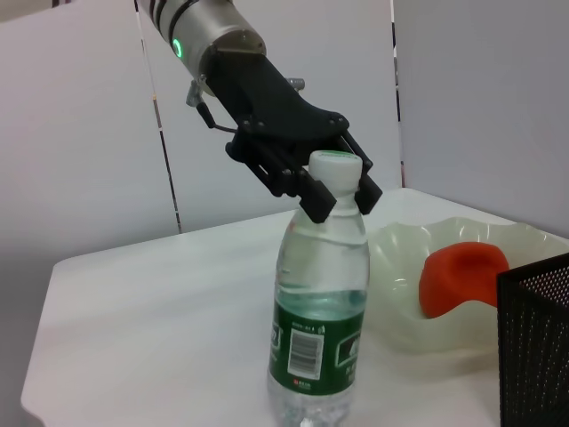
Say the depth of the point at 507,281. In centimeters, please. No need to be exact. 30 cm.
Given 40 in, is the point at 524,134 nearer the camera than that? Yep.
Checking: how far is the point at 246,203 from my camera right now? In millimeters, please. 914 mm.
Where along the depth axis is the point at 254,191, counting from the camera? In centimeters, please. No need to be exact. 91 cm.
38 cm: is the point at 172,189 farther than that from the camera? Yep.
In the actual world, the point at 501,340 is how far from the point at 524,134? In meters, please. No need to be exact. 0.44 m.
